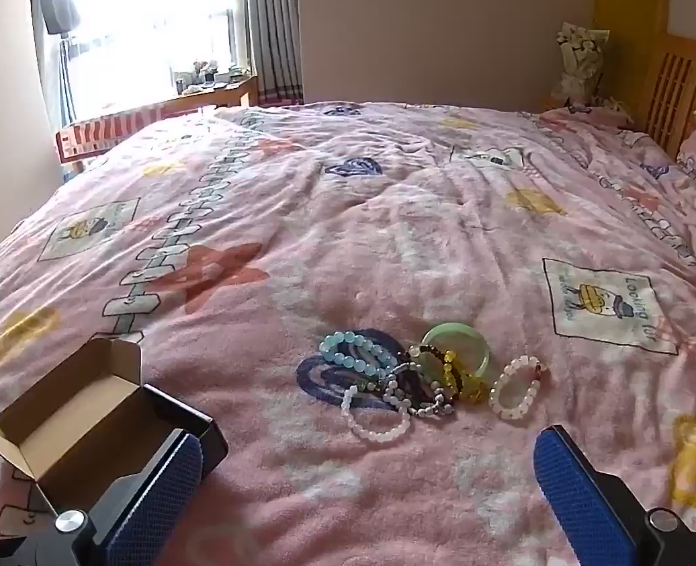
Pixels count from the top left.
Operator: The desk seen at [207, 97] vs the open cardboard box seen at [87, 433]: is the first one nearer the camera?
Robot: No.
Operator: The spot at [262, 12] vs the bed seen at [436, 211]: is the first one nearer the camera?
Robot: No.
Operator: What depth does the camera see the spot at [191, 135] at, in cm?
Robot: 114.3cm.
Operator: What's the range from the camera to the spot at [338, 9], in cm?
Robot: 166.1cm.
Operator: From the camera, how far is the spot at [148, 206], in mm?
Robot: 733mm.
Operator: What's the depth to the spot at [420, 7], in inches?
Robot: 64.1in.
